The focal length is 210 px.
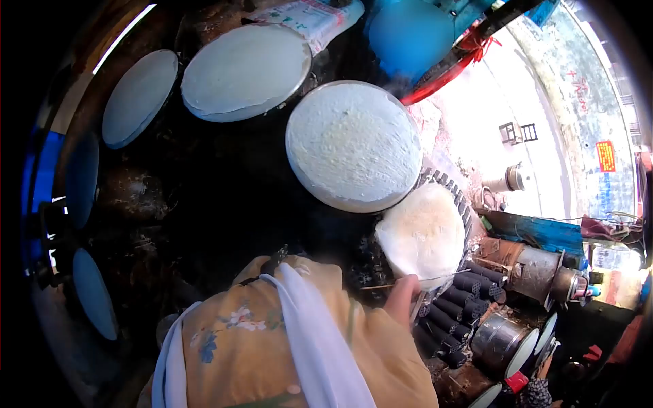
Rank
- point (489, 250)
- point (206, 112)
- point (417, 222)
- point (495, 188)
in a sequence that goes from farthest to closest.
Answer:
1. point (495, 188)
2. point (489, 250)
3. point (417, 222)
4. point (206, 112)

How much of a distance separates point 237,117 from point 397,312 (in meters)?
0.596

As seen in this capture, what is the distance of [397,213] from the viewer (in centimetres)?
62.0

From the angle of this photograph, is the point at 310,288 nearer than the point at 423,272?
Yes

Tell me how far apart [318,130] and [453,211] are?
21.84 inches

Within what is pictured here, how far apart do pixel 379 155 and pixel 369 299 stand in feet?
1.672

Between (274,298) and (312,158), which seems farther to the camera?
(312,158)

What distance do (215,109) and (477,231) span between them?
1.922 meters

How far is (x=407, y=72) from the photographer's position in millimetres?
900

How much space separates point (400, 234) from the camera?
2.117 feet

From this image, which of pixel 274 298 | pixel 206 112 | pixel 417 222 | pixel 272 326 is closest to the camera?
pixel 272 326

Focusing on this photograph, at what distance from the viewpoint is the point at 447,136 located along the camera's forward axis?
177.4 cm

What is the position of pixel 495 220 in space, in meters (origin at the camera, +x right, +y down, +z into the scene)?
(1.324, 0.031, 1.431)

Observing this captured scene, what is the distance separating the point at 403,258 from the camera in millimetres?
658

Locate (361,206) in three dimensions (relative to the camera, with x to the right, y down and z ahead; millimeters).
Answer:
(51, -26, 518)

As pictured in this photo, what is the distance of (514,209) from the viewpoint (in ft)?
6.185

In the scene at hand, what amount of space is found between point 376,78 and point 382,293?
1.148 m

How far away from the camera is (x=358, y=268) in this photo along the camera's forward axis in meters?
0.702

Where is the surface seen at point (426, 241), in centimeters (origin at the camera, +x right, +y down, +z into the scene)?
(29.7, 8.3, 68.0)

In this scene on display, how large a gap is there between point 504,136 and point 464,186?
126.0 cm

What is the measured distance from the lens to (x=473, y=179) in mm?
1910

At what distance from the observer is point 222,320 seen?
0.675 feet

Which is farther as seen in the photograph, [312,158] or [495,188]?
[495,188]
